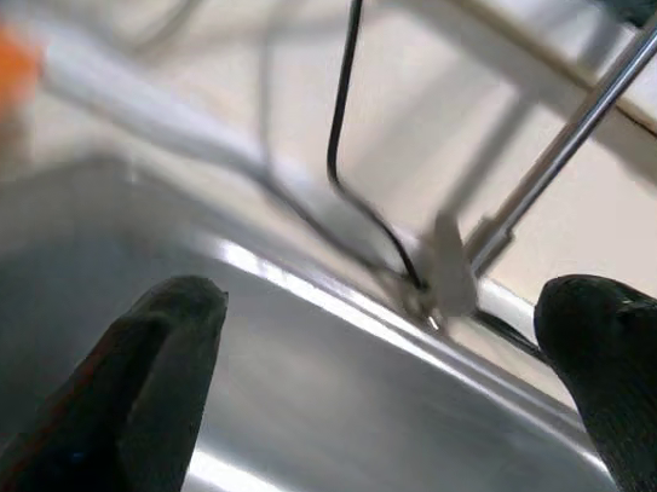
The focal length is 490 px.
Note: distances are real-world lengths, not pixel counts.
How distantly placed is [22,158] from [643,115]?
382 mm

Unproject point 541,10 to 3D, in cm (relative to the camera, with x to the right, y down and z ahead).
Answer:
(13.6, -15.1, 30.6)

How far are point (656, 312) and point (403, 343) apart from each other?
25.4 centimetres

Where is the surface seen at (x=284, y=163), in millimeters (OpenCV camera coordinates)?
(-34, -66, 390)

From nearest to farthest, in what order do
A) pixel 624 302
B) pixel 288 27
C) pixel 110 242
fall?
pixel 624 302
pixel 110 242
pixel 288 27

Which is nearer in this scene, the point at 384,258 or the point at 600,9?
the point at 600,9

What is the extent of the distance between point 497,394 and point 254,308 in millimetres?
177

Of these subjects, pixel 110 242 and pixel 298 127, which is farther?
pixel 298 127

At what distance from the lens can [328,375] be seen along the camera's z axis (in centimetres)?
33.0

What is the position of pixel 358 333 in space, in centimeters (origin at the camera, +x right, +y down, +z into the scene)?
(2.0, 5.7, 31.9)

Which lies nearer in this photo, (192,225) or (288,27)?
(192,225)

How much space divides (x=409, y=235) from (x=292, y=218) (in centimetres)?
9.9

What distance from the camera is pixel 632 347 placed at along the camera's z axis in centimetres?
7.1

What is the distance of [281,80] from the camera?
1.217ft

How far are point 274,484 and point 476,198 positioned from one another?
0.884 ft

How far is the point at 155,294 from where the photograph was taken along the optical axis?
0.277 ft

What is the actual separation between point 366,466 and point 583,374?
1.001 feet

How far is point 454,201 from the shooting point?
0.390 metres

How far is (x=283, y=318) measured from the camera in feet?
1.041

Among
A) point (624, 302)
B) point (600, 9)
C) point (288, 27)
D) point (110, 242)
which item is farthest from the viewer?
point (288, 27)

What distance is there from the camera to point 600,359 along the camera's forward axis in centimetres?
7.8

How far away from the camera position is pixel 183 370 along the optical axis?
78 mm

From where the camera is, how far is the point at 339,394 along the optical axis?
33.5cm
